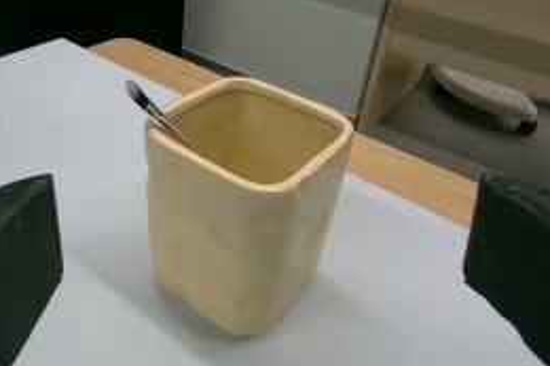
- gripper aperture needed for the cream square cup, in cm? Roughly is fine. Digits only.
= 9
